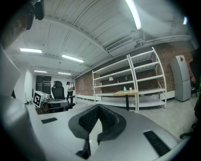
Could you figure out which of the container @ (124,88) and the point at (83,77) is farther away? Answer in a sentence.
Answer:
My answer is the point at (83,77).
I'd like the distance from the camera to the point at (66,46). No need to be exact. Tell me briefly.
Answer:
Roughly 5 ft.
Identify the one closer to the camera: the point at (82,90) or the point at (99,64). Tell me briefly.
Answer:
The point at (99,64), by the look of it.
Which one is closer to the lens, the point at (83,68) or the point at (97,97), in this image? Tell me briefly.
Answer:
the point at (97,97)
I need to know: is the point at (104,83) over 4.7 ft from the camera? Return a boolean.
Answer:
True
